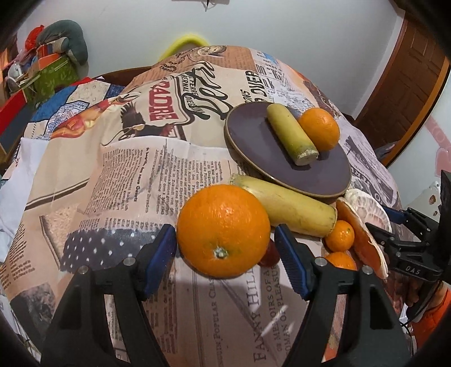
I need the width of the orange seen at (x=223, y=223).
About 5.8 cm.
Which is closer: the dark purple plate, the orange seen at (x=223, y=223)?
The orange.
